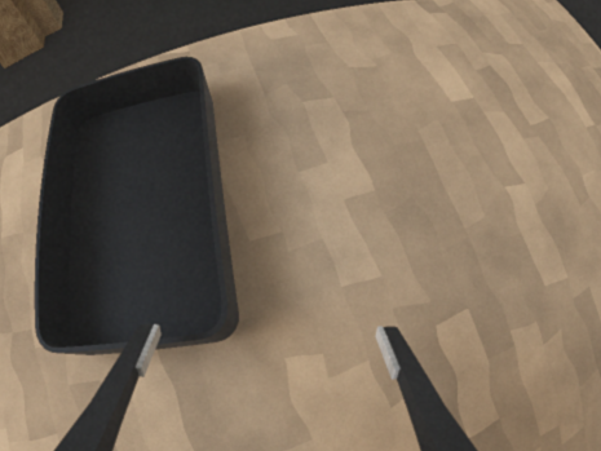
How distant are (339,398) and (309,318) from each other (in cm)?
4.1

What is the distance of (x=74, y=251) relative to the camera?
174 millimetres

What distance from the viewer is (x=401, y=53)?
0.23m

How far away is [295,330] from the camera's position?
16.7 cm

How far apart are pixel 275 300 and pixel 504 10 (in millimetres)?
317

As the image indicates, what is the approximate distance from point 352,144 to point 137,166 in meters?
0.12

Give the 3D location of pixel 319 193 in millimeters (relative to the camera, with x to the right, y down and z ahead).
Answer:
(10, -17, 191)

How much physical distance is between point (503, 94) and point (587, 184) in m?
0.09

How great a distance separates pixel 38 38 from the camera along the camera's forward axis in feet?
3.36

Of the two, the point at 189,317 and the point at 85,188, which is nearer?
the point at 189,317

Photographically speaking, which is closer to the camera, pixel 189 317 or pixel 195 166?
pixel 189 317

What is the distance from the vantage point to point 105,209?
182 millimetres

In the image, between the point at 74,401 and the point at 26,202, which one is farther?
the point at 26,202

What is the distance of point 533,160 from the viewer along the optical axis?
0.668 feet

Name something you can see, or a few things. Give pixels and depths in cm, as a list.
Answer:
- tray [133,215]: 18.2 cm

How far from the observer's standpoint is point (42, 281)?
0.466 ft

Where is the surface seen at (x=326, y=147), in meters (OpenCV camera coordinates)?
(0.015, -0.043, 0.201)

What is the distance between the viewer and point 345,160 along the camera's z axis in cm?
19.8
